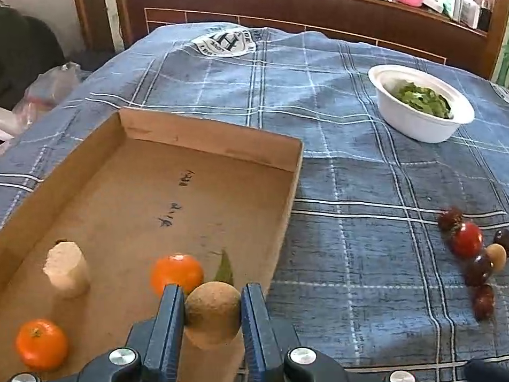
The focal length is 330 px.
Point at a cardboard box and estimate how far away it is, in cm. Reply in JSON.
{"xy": [154, 184], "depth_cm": 30.8}
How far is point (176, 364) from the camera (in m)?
0.086
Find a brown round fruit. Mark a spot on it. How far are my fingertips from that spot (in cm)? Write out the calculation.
Where the fingertips would meet: pixel (210, 295), depth ≈ 13.1 cm
Brown round fruit: pixel (214, 303), depth ≈ 11.6 cm
Forward = object depth - fingertip depth = 11.6 - 13.1 = -1.5 cm
Right of the fingertips ≈ 0.1 cm
Down from the fingertips ≈ -0.1 cm
Distance = sqrt(forward^2 + right^2 + down^2) = sqrt((-1.5)^2 + 0.1^2 + (-0.1)^2) = 1.5 cm
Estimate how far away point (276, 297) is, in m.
0.225
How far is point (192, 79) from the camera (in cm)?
45.9
